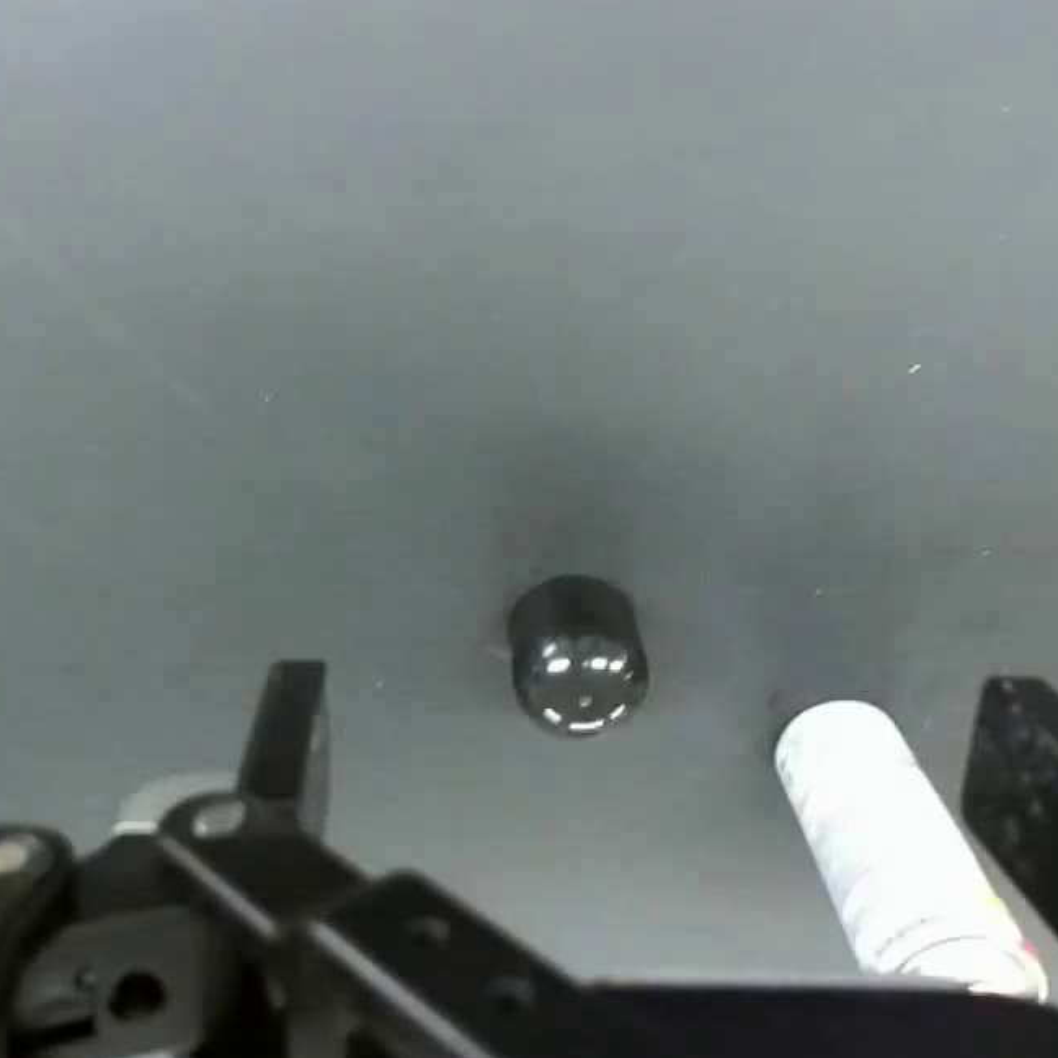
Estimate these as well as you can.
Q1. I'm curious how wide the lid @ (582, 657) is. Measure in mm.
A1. It measures about 52 mm.

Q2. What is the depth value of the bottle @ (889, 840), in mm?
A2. Roughly 420 mm.

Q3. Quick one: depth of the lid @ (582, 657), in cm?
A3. About 44.8 cm from the camera.

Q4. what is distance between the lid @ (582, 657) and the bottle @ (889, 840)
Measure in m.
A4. The distance is about 0.124 m.

